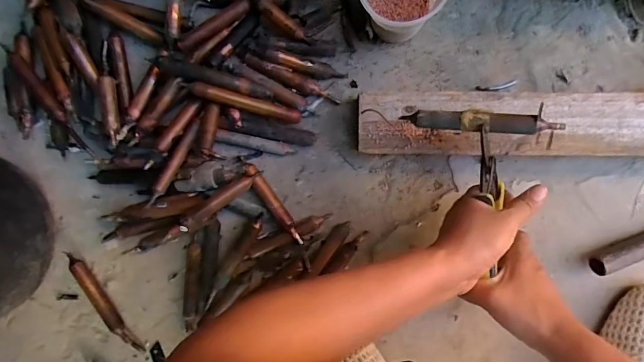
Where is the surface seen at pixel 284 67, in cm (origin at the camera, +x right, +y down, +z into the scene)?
(-4.6, -13.9, 49.1)

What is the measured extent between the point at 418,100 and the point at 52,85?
43.9 centimetres

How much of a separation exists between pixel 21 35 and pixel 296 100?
340 millimetres

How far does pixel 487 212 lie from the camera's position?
0.367 m

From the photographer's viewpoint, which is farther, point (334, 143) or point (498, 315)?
point (334, 143)

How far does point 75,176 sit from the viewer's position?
20.02 inches

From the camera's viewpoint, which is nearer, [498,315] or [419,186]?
[498,315]

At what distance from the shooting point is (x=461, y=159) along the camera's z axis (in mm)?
504

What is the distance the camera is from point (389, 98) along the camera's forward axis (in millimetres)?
455

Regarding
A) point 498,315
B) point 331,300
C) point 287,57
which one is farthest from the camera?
point 287,57

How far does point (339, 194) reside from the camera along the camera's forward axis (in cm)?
51.8

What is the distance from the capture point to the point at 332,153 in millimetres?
515

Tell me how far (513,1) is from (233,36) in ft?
1.145

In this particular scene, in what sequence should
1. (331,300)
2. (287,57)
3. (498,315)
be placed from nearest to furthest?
(331,300)
(498,315)
(287,57)

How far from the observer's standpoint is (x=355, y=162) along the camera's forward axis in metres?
0.513

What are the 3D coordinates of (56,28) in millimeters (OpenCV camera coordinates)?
(-311, -179, 471)

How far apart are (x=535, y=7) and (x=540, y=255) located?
12.06 inches

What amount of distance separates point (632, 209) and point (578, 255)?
87 millimetres

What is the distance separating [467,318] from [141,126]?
464mm

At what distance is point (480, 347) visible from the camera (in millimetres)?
513

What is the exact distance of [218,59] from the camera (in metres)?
0.494

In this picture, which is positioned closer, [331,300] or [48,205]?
[331,300]

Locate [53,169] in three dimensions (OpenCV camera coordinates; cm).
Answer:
(-34.5, -1.5, 51.6)
